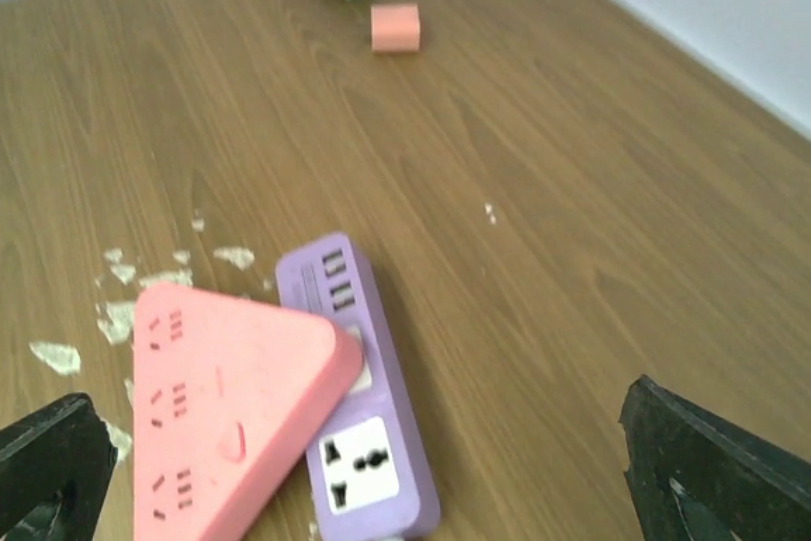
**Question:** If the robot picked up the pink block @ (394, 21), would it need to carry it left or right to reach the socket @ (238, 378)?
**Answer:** Left

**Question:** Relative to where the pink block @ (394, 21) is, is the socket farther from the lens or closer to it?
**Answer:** Closer

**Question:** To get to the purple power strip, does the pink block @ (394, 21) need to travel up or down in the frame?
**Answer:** Down

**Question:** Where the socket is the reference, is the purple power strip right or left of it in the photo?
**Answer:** Right

